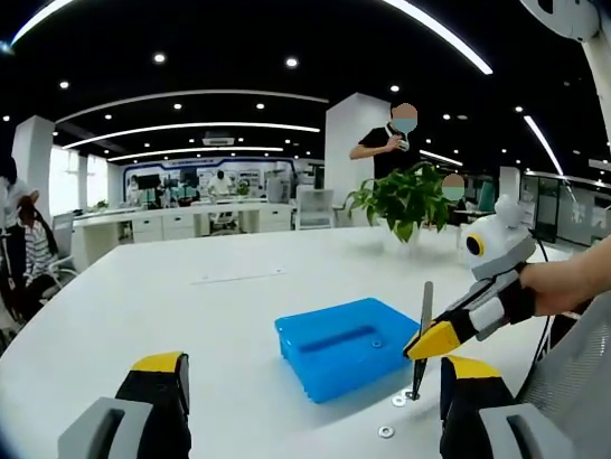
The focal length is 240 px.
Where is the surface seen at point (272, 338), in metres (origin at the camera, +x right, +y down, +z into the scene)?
(-0.052, 0.166, 0.331)

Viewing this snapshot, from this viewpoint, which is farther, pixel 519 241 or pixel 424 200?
pixel 424 200

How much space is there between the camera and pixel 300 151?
548.7 cm

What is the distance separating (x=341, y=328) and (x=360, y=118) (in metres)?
3.40

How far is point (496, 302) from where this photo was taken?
0.483ft

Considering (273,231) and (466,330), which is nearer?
(466,330)

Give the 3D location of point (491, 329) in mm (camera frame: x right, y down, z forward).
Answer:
(172, 90, 152)

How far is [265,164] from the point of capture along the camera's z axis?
17.418 ft

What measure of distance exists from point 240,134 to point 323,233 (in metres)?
4.75

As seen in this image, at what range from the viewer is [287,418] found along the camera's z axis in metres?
0.18

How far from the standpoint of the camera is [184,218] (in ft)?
7.98

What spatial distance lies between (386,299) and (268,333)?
0.857 ft

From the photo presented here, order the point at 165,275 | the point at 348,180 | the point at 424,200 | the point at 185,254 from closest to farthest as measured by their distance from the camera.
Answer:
the point at 165,275
the point at 424,200
the point at 185,254
the point at 348,180

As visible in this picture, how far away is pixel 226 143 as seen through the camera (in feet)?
16.41

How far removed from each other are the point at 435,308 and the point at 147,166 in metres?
6.61

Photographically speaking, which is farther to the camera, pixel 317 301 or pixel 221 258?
pixel 221 258

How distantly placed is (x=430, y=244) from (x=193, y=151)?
5.59 m

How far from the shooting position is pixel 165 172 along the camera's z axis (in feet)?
16.44

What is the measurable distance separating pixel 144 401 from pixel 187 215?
2.73 metres

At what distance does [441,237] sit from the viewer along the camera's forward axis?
3.745 feet

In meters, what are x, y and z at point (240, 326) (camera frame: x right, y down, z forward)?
(-0.111, 0.160, 0.360)

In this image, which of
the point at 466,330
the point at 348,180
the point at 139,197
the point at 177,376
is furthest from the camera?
the point at 139,197

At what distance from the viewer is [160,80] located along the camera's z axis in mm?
2487
